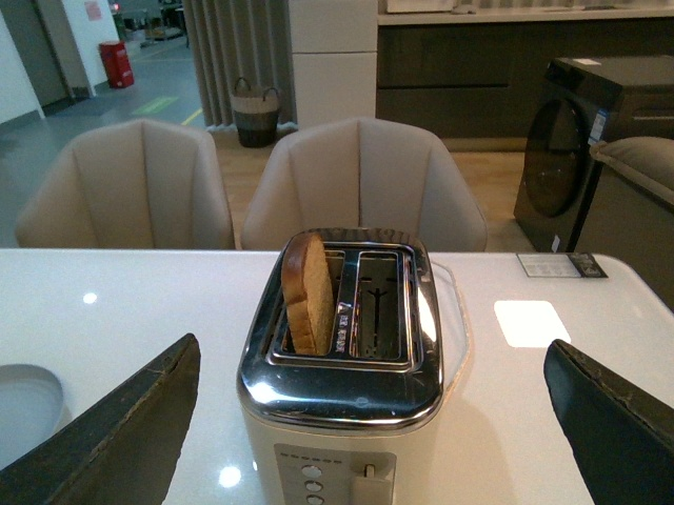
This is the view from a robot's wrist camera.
- For a straight-on approach to the toaster located at x=342, y=395, what lateral and vertical repositioning does the gripper need first (inches)? Reply in plain English.
- 0.2 inches to the left and 5.9 inches down to line up with the toaster located at x=342, y=395.
- Left or right: which way must the jaws travel to line up with the bread located at x=308, y=296? Reply in plain English.
- I'm going with left.
- Check the wrist cam and decide if the hand goes up or down to aim at the lever located at x=365, y=487. Reply in plain English.
- Head down to aim at the lever located at x=365, y=487.
- How far must the jaws travel forward to reach the level of the toaster located at x=342, y=395 (inches)? Reply in plain English.
- Around 4.7 inches forward.
- Report the depth value at the lever located at x=365, y=487. Give it in inches. Reply in plain English.
- Its depth is about 11.1 inches.
- How far in the gripper's pointing direction does the bread located at x=308, y=296 lie beyond the fingertips (inches)? Reply in plain English.
- The bread located at x=308, y=296 is 7.8 inches ahead.
